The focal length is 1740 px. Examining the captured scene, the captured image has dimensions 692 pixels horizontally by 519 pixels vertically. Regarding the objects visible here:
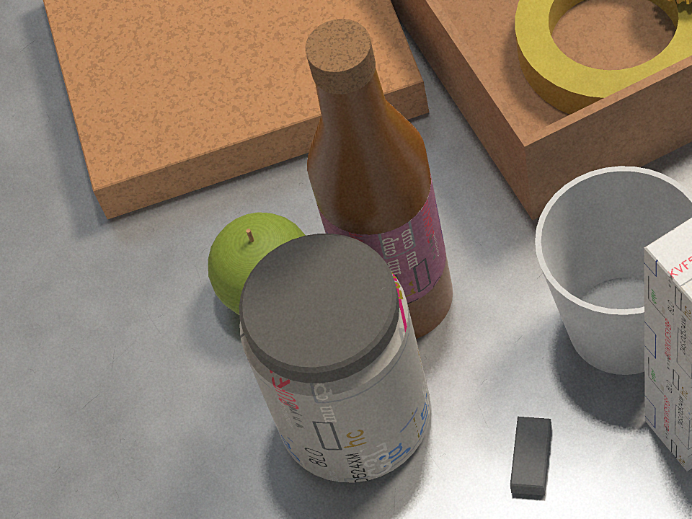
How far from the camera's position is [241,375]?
974 mm

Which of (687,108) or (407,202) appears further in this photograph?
(687,108)

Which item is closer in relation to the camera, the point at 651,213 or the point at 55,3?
the point at 651,213

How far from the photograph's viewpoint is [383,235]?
0.873 m

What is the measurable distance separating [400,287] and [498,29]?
0.878ft

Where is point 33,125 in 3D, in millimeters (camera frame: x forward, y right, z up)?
(1086, -195, 84)

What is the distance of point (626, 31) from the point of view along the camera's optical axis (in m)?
1.052

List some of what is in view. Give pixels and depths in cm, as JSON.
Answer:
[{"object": "bottle", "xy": [375, 171], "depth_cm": 83.9}, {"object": "block", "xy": [530, 455], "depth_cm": 91.1}]

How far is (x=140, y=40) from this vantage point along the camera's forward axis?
3.495 ft

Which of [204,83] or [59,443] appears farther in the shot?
[204,83]

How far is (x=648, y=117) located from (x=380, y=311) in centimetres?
22.7

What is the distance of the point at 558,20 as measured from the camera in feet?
3.486

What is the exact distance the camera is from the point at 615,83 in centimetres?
100.4

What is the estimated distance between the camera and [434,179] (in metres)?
1.021

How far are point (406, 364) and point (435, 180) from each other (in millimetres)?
187

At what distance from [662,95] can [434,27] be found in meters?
0.139

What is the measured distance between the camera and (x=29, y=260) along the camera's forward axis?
1.035 metres

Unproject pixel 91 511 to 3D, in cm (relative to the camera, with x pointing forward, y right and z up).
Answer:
(94.5, -13.8, -13.6)
